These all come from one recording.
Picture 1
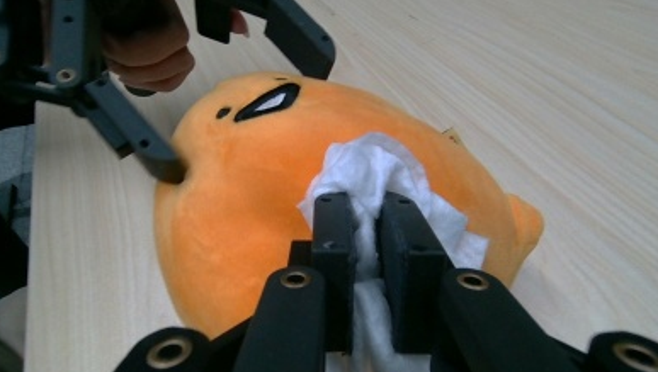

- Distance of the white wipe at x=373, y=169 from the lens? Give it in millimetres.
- 96 mm.
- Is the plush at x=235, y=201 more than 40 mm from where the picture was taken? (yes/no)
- Yes.
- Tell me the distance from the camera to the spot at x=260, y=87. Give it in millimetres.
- 134 mm.
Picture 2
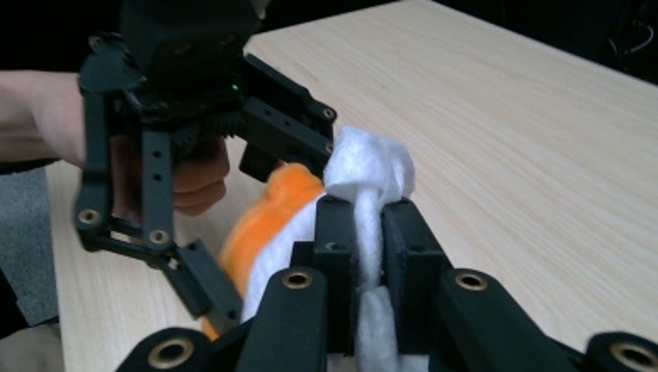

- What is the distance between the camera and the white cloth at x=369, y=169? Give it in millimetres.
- 96 mm.
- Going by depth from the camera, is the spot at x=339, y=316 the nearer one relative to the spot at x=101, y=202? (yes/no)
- Yes.
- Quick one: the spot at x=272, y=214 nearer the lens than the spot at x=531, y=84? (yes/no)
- Yes.
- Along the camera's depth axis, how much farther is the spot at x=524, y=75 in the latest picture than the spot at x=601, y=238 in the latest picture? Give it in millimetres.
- 181 mm.
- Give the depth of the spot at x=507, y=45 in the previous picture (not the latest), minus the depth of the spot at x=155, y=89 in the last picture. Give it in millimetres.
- 154 mm.
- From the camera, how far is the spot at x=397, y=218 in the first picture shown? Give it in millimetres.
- 82 mm.
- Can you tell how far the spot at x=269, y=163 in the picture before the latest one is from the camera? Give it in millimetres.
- 100 mm.
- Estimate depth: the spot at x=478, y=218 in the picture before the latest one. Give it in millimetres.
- 103 mm.
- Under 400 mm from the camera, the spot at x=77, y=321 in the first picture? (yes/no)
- Yes.
